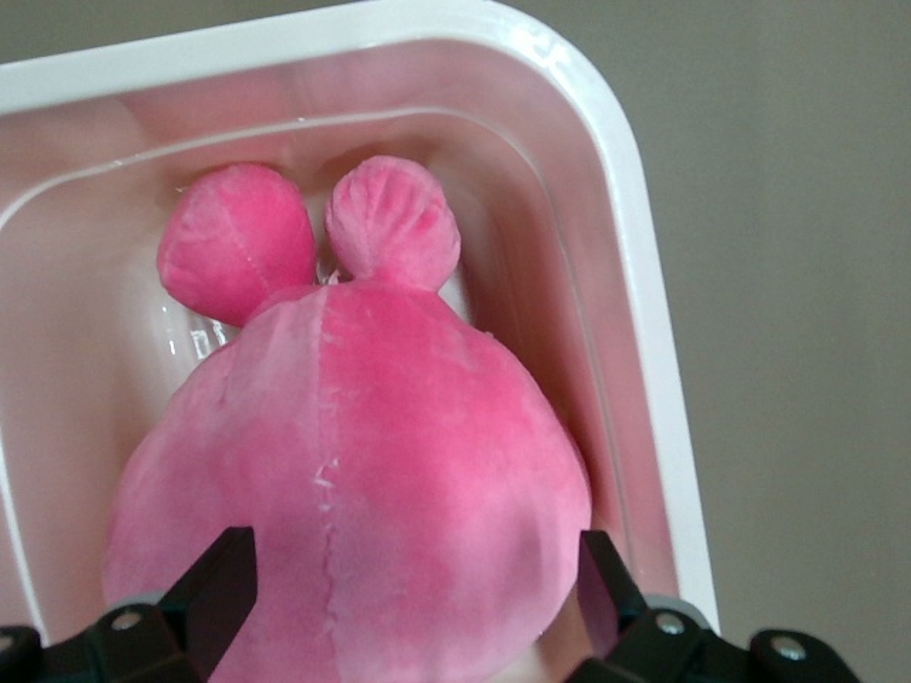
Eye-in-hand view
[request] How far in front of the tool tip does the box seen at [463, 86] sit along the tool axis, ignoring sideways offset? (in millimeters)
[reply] 30 millimetres in the pointing direction.
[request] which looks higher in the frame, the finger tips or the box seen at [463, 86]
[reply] The box seen at [463, 86] is higher in the frame.
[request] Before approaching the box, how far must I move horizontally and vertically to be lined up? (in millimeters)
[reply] Move the gripper 12 millimetres right and 141 millimetres up.
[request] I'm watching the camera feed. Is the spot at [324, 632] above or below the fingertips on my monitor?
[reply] The spot at [324, 632] appears below the fingertips in the photo.
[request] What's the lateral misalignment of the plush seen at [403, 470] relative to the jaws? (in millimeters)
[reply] Close to 5 millimetres left.
